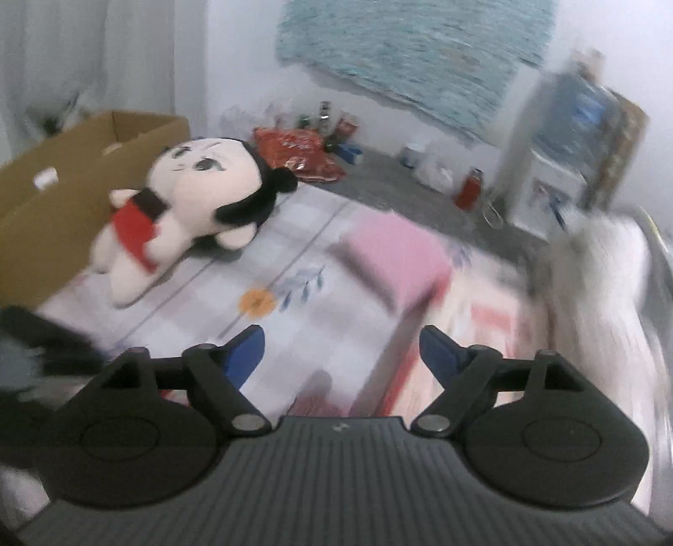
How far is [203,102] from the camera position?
111.5 centimetres

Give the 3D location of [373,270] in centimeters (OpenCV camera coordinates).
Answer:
(3.7, -0.1, 31.8)

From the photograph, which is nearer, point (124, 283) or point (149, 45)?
point (124, 283)

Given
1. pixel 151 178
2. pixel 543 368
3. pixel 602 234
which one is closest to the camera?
pixel 543 368

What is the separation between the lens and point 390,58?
117.1cm

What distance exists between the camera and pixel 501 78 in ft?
3.347

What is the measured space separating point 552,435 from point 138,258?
31.3 centimetres

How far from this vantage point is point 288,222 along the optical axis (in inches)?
15.28

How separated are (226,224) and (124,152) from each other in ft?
0.559

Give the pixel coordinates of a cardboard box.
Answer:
(63,201)

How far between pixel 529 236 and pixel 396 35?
1.059m

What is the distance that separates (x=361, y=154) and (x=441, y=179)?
1.247 ft

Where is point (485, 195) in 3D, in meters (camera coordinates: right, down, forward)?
(0.694, -0.355, 1.332)

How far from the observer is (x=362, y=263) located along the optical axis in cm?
32.5

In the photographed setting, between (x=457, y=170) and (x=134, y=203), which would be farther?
(x=457, y=170)

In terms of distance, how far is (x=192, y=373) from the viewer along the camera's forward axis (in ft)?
0.249

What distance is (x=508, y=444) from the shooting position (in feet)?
0.162

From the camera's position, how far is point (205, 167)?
280 mm
